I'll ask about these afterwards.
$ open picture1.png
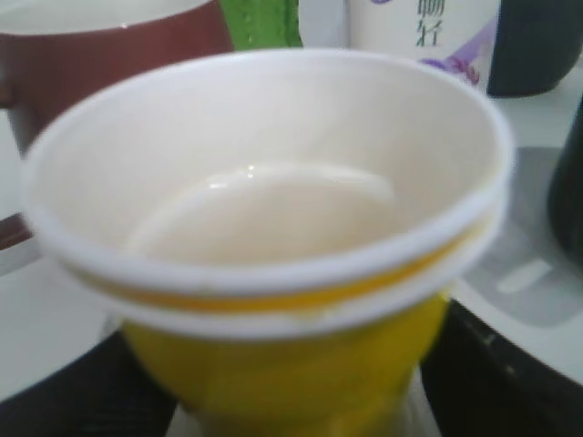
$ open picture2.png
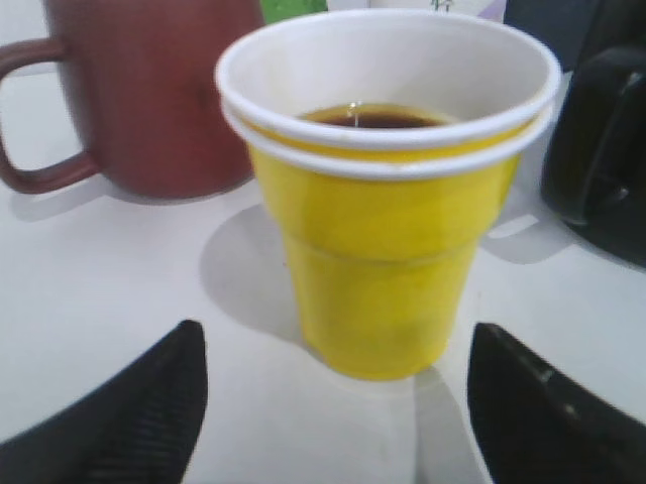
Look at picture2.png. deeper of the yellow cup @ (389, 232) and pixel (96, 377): Pixel (96, 377)
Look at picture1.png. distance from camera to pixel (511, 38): 0.250 m
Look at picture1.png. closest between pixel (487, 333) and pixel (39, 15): Pixel (487, 333)
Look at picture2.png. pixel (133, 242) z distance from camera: 0.194 m
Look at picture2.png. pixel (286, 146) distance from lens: 0.089 m
